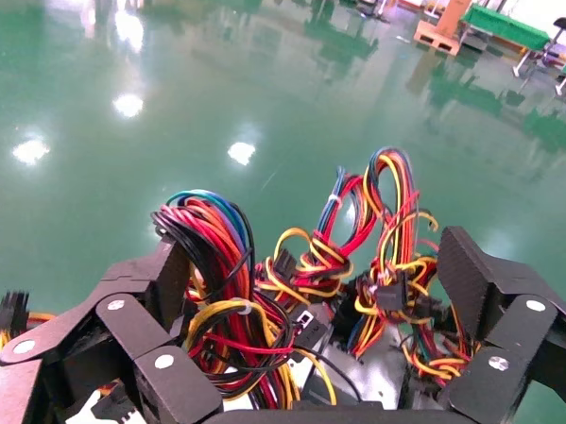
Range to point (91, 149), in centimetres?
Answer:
172.9 centimetres.
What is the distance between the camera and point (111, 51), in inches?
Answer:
92.5 inches.
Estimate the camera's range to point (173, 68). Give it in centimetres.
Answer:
238.6 centimetres.
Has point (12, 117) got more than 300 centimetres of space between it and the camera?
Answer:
No.
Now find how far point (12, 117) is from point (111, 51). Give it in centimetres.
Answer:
80.7 centimetres.
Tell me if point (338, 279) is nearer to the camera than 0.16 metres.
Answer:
No.
